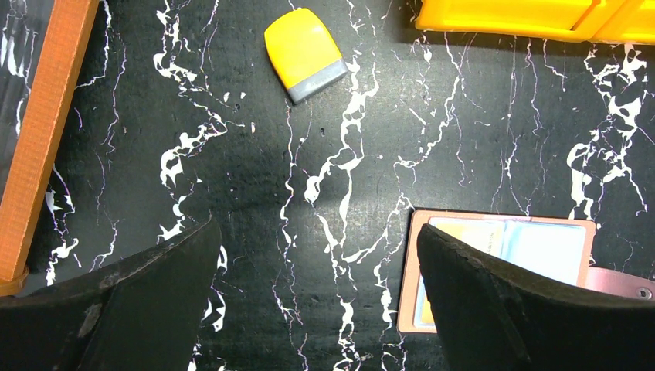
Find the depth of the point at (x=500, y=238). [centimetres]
27.0
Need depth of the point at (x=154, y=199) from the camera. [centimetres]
24.9
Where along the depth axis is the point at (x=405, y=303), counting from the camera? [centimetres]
27.4
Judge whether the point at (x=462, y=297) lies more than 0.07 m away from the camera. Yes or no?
yes
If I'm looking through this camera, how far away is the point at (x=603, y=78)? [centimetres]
25.9
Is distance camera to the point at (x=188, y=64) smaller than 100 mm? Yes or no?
no
